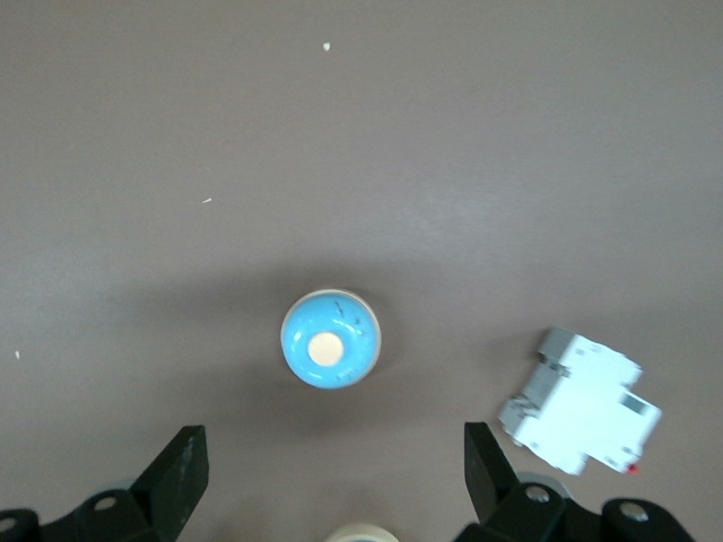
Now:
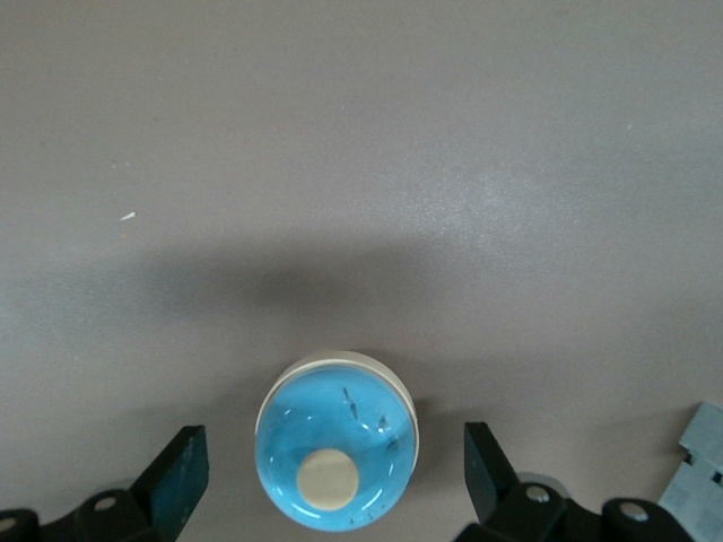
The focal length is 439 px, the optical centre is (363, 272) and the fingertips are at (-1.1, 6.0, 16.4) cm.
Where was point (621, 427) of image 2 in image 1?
[504, 341]
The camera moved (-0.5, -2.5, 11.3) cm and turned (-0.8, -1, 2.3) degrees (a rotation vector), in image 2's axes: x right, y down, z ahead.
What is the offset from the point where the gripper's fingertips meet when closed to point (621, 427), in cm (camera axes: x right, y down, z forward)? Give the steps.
Same point in image 1: (504, 341)
Lens distortion: small
With the camera's turn undone = (504, 341) rotated by (0.8, 1, -2.3) degrees = (515, 329)
Shift in x = 515 - 621 = -106 px
Pixels from centre = 515 - 363 = 152 px
Depth = (focal length × move right - pixels from centre × move ahead) / shift = (439 × (-0.5) - 152 × 11.3) / (-106) = (-219.5 - 1717.6) / (-106) = -1937.1 / (-106) = 18.3 cm
Right of the camera ≈ 10.9 cm
Down from the camera ≈ 6.5 cm
Offset = (right, down, depth) - fingertips = (10.9, 6.5, 18.3) - (-1.1, 6.0, 16.4) = (12.0, 0.5, 1.9) cm
If I closed now, would that point be between the fingertips? no
